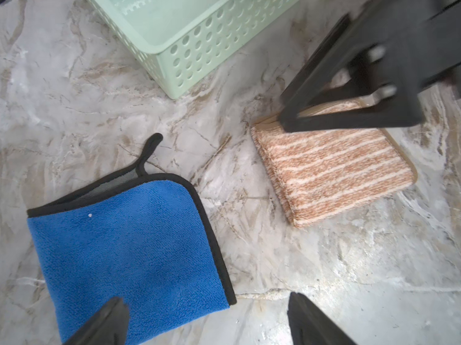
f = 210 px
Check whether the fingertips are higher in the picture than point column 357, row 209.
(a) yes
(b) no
(b) no
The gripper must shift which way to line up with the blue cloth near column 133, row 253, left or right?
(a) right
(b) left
(b) left
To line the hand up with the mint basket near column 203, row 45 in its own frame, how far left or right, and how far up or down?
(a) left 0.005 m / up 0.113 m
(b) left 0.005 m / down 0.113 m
(a) left 0.005 m / up 0.113 m
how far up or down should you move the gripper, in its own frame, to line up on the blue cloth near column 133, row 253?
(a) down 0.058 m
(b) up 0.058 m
(a) down 0.058 m
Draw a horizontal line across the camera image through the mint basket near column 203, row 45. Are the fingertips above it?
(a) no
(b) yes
(a) no
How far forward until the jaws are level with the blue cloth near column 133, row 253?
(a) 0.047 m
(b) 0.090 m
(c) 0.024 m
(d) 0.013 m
(b) 0.090 m
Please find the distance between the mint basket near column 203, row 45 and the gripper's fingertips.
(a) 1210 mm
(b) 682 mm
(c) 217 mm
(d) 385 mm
(c) 217 mm
